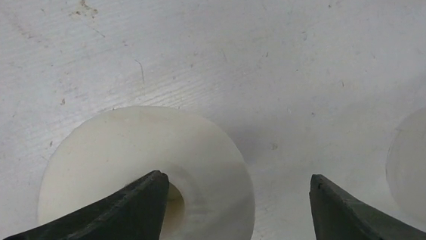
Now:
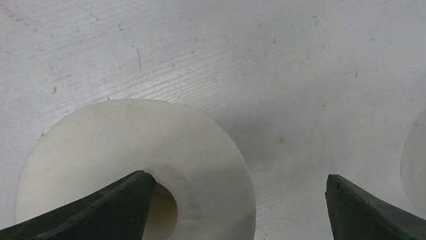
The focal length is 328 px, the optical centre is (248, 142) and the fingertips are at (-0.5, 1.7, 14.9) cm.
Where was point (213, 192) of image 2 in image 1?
[216, 189]
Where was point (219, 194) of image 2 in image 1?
[221, 191]
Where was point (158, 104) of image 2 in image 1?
[166, 110]
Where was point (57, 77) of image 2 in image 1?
[66, 89]
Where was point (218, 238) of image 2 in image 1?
[219, 230]
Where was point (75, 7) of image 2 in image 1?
[83, 25]
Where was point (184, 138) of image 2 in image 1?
[190, 140]
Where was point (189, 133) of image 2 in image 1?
[195, 136]
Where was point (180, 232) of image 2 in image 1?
[187, 225]
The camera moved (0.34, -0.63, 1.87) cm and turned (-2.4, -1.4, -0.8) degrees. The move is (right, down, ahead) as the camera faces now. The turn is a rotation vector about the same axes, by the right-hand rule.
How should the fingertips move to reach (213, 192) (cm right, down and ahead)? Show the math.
In image 1: (216, 189)
Lens distortion: small
Corrected for the turn = (216, 189) rotated by (2.4, 1.4, 0.8) degrees = (224, 175)
Disparity in y = 175 − 192 = -17 px
Pixels from centre = 175 − 142 = 33 px
Depth = (focal length × move down − pixels from centre × move ahead) ÷ disparity = (328 × (-0.63) − 33 × 1.87) ÷ (-17) = (-206.64 − 61.71) ÷ (-17) = -268.35 ÷ (-17) = 15.8 cm
Right of the camera = (x − centre x) × depth ÷ focal length = (213 − 248) × 15.8 ÷ 328 = -1.7 cm
Down from the camera = (y − centre y) × depth ÷ focal length = (192 − 142) × 15.8 ÷ 328 = 2.4 cm
From the fingertips = (right, down, depth) − fingertips = (-1.7, 2.4, 15.8) − (-0.5, 1.7, 14.9) = (-1.2, 0.7, 0.9) cm
Between the fingers? maybe
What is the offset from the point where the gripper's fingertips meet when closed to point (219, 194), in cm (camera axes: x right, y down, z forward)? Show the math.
In image 1: (221, 191)
Lens distortion: small
Corrected for the turn = (221, 191) rotated by (2.4, 1.4, 0.8) degrees = (229, 177)
Disparity in y = 177 − 194 = -17 px
Pixels from centre = 177 − 142 = 35 px
Depth = (focal length × move down − pixels from centre × move ahead) ÷ disparity = (328 × (-0.63) − 35 × 1.87) ÷ (-17) = (-206.64 − 65.45) ÷ (-17) = -272.09 ÷ (-17) = 16.0 cm
Right of the camera = (x − centre x) × depth ÷ focal length = (219 − 248) × 16.0 ÷ 328 = -1.4 cm
Down from the camera = (y − centre y) × depth ÷ focal length = (194 − 142) × 16.0 ÷ 328 = 2.5 cm
From the fingertips = (right, down, depth) − fingertips = (-1.4, 2.5, 16.0) − (-0.5, 1.7, 14.9) = (-0.9, 0.8, 1.1) cm
Between the fingers? maybe
